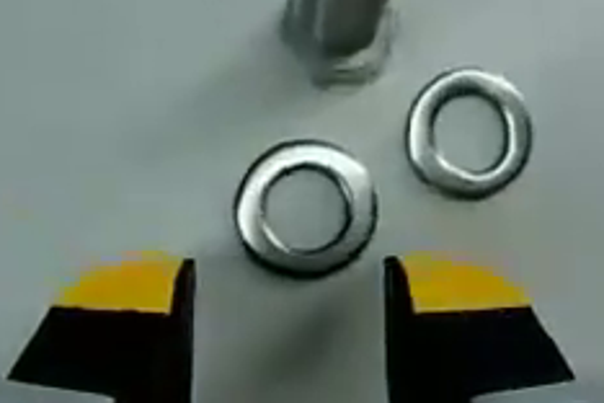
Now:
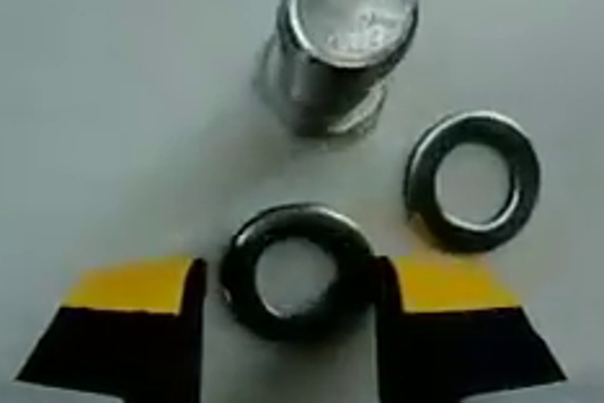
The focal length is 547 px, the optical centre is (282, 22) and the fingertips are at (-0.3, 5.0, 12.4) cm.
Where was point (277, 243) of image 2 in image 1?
[288, 177]
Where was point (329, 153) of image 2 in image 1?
[337, 95]
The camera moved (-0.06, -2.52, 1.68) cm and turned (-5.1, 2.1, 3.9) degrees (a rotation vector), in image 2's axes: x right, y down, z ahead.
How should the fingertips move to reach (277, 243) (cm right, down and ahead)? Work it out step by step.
Match in image 1: (288, 177)
Lens distortion: too large to triangulate
Depth ≈ 12.4 cm
Right of the camera ≈ -0.1 cm
Down from the camera ≈ 5.3 cm
Offset = (right, down, depth) − fingertips = (-0.1, 5.3, 12.4) − (-0.3, 5.0, 12.4) = (0.2, 0.3, 0.0) cm
Between the fingers? yes
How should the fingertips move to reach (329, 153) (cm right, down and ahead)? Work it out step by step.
Match in image 1: (337, 95)
Lens distortion: small
Without the rotation = (337, 95) rotated by (5.1, -2.1, -3.9) degrees = (320, 43)
Parallax in y = 43 − 153 = -110 px
Pixels from centre = 43 − 22 = 21 px
Depth = (focal length × move down − pixels from centre × move ahead) / parallax = (547 × (-2.52) − 21 × 1.68) / (-110) = (-1378.44 − 35.28) / (-110) = -1413.72 / (-110) = 12.9 cm
Right of the camera = (x − centre x) × depth / focal length = (329 − 282) × 12.9 / 547 = 1.1 cm
Down from the camera = (y − centre y) × depth / focal length = (153 − 22) × 12.9 / 547 = 3.1 cm
Offset = (right, down, depth) − fingertips = (1.1, 3.1, 12.9) − (-0.3, 5.0, 12.4) = (1.4, -1.9, 0.5) cm
Between the fingers? no
